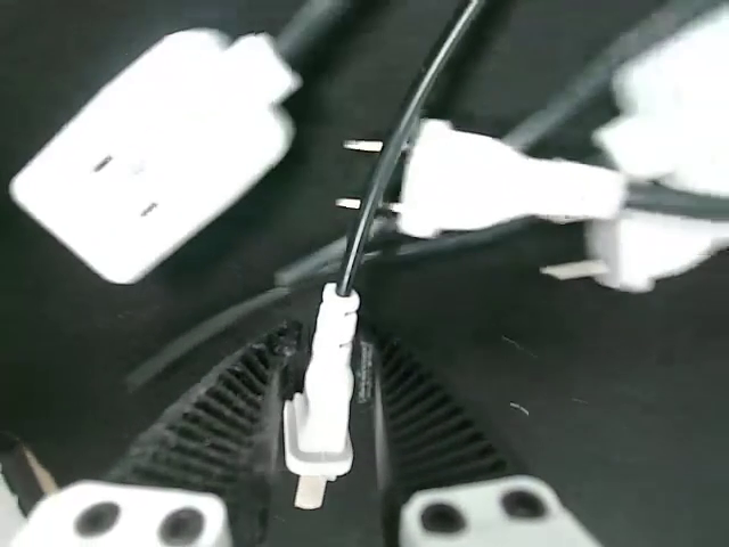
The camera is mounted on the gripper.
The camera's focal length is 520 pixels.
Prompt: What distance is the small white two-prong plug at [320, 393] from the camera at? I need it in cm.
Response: The depth is 11.6 cm.

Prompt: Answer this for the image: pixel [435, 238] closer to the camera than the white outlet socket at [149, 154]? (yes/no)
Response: No

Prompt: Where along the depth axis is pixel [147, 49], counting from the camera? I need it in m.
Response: 0.110 m, roughly.

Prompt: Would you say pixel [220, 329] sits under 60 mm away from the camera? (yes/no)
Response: No

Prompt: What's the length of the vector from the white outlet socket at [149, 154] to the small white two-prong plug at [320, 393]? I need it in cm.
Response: 6.2 cm or so.

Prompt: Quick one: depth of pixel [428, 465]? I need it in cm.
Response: The camera is 8.6 cm from pixel [428, 465].

